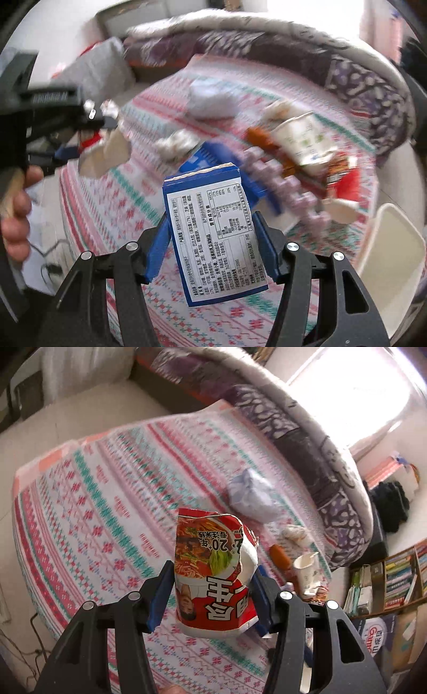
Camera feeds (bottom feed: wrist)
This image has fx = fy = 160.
Hey, how wide's the crushed red noodle cup seen at (214, 574), in mm? A rough figure will do. Just the number. 49
From the camera, how far is the orange wrapper seen at (279, 557), in mm? A rough figure will do. Just the number. 291
Please report the distance between the lens and the crushed red noodle cup seen at (214, 574). (in mm) A rough figure will do. Just the number. 91
